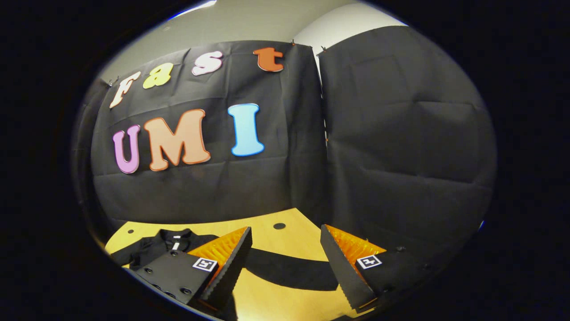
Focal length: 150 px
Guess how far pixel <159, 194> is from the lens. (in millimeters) 562
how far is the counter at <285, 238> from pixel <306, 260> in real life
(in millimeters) 149
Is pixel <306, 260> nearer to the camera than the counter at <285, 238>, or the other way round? pixel <306, 260>
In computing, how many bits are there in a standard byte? Eight bits.
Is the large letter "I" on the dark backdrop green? No, the letter "I" is blue.
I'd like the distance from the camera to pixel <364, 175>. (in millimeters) 726
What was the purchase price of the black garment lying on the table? The price of the garment cannot be determined from the photo.
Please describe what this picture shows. A fisheye view shows a two-fingered gripper above a yellowish table with a black garment on it, in front of a dark backdrop bearing colourful letters.
